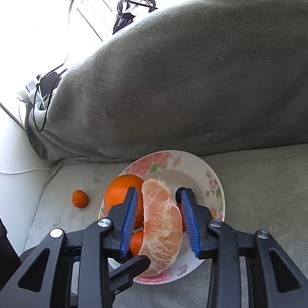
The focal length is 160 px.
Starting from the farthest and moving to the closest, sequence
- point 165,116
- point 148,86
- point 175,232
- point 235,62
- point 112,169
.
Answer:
1. point 112,169
2. point 165,116
3. point 148,86
4. point 175,232
5. point 235,62

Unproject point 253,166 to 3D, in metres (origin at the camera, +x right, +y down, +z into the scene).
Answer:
(0.128, 0.016, 0.179)

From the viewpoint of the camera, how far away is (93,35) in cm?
70.8

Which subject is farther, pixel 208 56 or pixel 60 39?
pixel 60 39

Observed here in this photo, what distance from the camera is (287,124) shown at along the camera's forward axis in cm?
13.8

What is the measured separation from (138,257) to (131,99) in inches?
6.19

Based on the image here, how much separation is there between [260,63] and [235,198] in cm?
14.9

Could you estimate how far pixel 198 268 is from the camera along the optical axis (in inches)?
5.54

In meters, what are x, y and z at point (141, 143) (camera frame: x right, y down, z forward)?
(-0.019, -0.017, 0.250)

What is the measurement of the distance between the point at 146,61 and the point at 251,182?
0.178m

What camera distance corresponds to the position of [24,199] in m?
0.397

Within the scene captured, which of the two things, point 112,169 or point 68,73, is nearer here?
point 68,73

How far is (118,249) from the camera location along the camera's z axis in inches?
2.52

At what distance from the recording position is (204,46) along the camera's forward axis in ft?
0.350

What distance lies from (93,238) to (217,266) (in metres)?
0.055

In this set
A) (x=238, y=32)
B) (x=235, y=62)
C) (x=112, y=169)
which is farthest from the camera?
(x=112, y=169)

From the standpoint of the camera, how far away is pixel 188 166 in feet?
0.670

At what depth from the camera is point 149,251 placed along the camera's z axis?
0.137m

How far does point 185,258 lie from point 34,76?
1.660 ft

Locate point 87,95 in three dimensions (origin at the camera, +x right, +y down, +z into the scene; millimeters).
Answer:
(-83, -72, 178)

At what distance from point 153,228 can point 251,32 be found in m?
0.193

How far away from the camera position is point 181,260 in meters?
0.141
